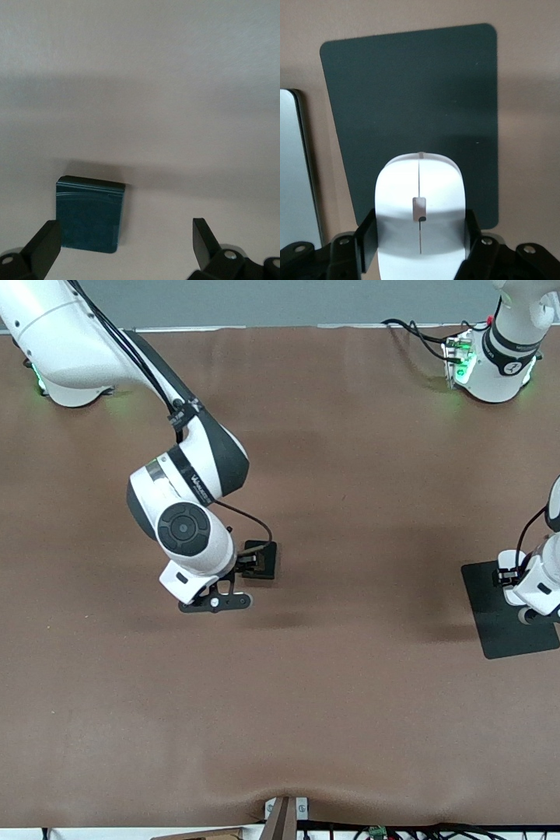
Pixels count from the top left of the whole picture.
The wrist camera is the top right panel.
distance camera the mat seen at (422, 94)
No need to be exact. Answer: 21 centimeters
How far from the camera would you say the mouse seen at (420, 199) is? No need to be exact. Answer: 13 centimeters
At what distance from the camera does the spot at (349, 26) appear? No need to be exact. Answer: 21 centimeters
